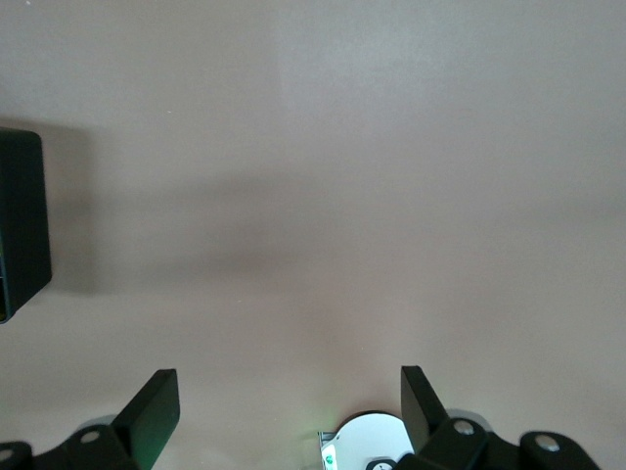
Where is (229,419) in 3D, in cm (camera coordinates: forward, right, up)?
(66.5, -15.2, -32.3)

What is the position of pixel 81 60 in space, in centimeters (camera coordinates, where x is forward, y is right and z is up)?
(48.4, -30.2, 22.8)

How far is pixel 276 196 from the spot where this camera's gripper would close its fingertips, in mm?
402

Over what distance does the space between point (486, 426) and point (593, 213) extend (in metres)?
0.413

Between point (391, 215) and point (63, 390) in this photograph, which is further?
point (63, 390)

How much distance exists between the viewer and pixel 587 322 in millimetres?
625

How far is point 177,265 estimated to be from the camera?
574 millimetres

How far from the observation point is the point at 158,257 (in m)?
0.569

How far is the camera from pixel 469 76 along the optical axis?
0.504 meters

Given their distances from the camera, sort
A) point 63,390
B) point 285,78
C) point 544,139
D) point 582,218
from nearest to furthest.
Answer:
point 285,78 < point 544,139 < point 582,218 < point 63,390

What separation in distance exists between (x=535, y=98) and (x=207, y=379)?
0.659 meters

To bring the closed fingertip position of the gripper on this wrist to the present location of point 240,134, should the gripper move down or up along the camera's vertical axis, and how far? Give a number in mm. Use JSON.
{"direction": "up", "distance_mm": 199}

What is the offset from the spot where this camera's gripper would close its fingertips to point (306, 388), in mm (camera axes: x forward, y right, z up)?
(485, -4, -201)

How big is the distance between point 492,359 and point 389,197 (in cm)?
34.3

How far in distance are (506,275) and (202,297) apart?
0.478m

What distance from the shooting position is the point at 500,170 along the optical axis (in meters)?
0.543

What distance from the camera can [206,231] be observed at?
559 millimetres

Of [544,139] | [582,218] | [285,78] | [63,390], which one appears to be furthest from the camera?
[63,390]

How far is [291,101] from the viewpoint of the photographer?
1.663 feet

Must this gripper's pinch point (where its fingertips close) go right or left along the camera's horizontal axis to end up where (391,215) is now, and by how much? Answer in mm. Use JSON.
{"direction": "right", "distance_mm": 123}

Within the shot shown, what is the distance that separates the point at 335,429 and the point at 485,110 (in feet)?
1.901

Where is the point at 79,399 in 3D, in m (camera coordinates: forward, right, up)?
(0.643, -0.404, -0.280)

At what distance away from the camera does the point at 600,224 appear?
1.879 feet

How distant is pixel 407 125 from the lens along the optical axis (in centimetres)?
52.1

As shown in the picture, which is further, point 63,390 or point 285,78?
point 63,390

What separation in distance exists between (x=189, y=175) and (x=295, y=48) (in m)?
0.224

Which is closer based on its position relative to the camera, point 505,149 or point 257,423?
point 505,149
